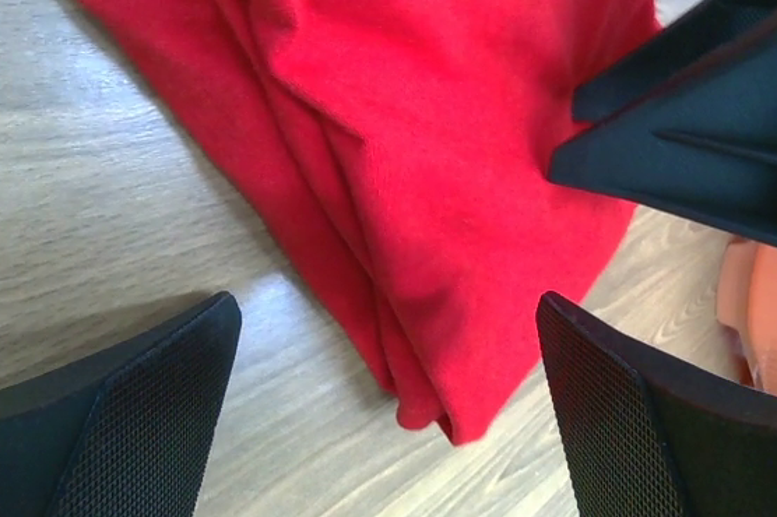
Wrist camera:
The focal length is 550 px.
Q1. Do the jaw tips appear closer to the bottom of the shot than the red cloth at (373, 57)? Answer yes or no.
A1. yes

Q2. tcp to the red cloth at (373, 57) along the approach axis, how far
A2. 48 millimetres

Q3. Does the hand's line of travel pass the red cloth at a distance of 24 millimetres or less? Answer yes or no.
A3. no

